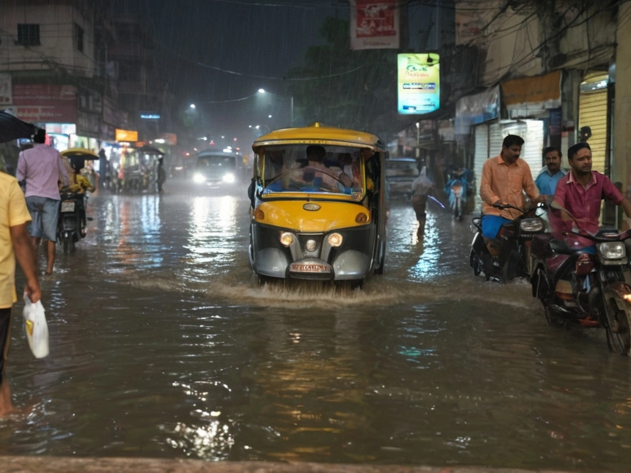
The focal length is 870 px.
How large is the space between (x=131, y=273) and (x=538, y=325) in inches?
232

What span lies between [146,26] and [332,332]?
70.5 meters

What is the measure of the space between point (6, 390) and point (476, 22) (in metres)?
23.0

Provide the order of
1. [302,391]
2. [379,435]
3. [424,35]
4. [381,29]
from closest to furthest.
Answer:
[379,435] → [302,391] → [381,29] → [424,35]

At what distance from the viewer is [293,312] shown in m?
8.82

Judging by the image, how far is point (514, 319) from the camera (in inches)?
337

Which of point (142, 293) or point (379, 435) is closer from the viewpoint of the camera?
point (379, 435)

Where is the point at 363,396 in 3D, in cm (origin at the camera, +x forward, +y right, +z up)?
(551, 31, -102)

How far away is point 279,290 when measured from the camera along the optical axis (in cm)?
1006

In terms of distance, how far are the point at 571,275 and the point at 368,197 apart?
3415 mm

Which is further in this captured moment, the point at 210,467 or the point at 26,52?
the point at 26,52

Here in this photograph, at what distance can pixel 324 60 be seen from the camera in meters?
56.6

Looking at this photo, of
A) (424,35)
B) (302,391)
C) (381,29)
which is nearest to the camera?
(302,391)

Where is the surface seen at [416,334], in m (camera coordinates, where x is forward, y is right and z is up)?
(7.74, 0.90, -0.87)

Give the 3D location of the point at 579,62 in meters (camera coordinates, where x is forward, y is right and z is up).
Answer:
(16.99, 5.12, 3.38)

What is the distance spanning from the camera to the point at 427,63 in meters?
30.6

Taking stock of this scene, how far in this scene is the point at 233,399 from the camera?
17.7ft

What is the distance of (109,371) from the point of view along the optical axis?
20.2 ft

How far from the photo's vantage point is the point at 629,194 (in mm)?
12893

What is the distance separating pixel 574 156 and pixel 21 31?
36.9m

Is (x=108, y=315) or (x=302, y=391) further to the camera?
(x=108, y=315)

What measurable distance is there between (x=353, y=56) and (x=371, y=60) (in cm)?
365

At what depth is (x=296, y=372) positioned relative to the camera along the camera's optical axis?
617cm
